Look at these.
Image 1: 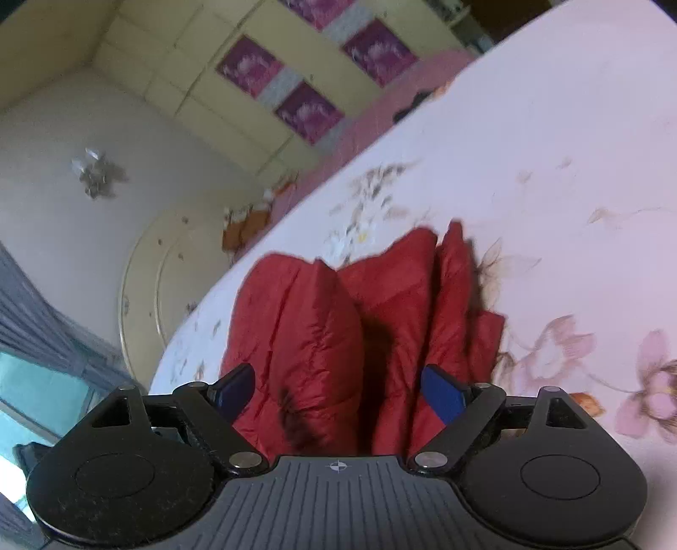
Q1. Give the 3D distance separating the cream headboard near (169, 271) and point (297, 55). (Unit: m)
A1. 1.76

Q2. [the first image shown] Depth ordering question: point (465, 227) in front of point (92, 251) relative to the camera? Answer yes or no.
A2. yes

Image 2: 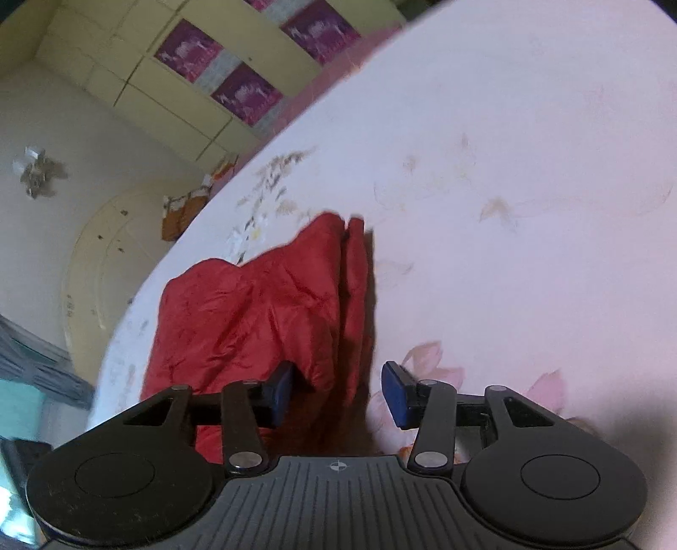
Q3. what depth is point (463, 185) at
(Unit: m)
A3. 0.19

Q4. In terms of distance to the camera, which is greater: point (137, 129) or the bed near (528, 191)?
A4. point (137, 129)

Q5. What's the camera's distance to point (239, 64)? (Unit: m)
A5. 1.79

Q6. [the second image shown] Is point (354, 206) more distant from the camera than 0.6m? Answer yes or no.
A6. no

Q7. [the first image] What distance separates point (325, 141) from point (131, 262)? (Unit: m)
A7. 1.74

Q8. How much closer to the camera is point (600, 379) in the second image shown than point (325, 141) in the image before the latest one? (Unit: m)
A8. 2.28

